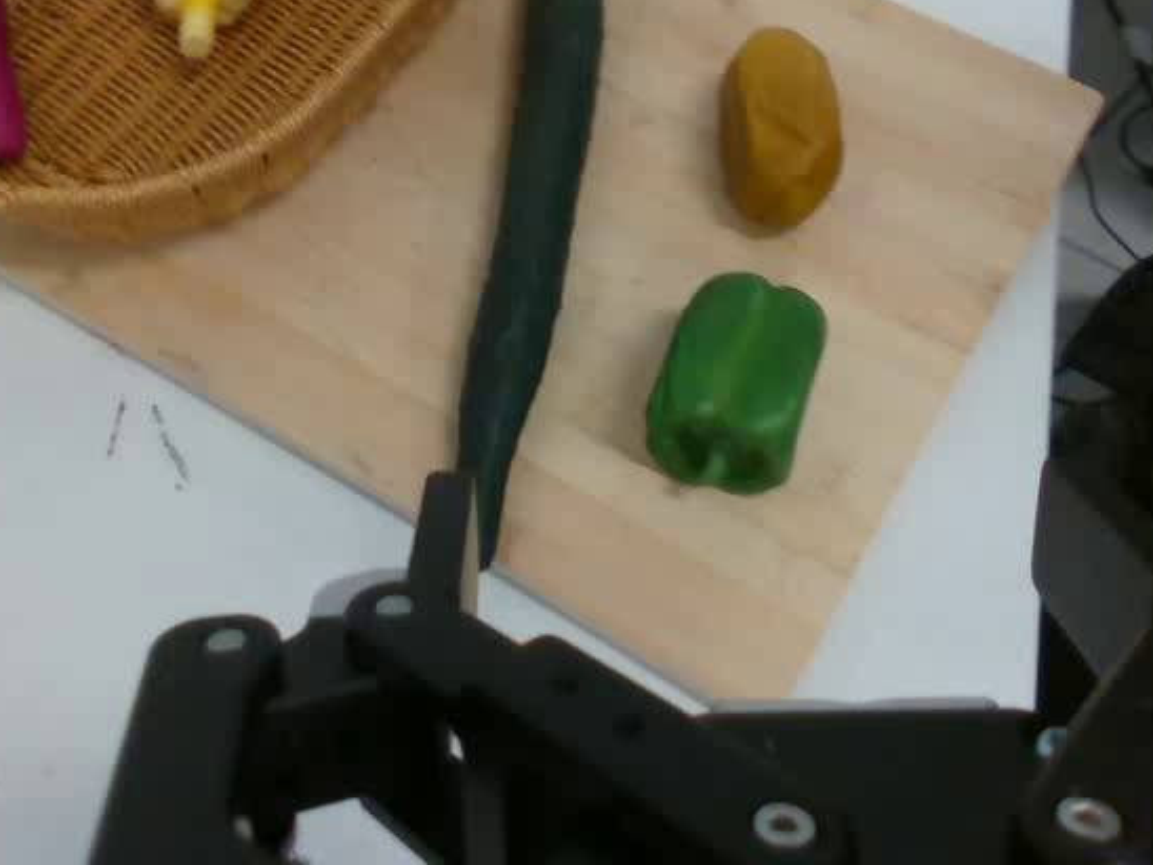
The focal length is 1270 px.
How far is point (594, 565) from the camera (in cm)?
54.1
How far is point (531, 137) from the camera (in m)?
0.587
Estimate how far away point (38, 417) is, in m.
0.587
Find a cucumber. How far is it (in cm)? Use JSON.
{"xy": [567, 1], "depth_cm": 61.7}
